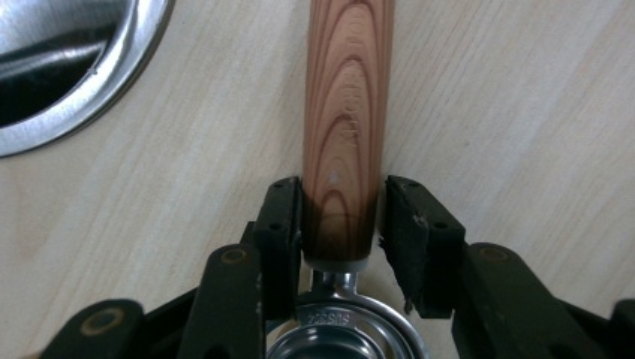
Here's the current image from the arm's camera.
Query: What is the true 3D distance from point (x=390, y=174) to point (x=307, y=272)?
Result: Around 42 millimeters.
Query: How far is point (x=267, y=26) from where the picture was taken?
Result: Around 100 millimeters.
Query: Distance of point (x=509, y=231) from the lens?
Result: Around 115 millimeters.
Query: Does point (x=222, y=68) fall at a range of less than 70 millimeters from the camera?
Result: Nope.
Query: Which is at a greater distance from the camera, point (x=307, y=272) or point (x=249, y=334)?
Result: Point (x=307, y=272).
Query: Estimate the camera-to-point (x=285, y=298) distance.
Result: Around 69 millimeters.
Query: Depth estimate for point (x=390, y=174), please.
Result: Around 110 millimeters.
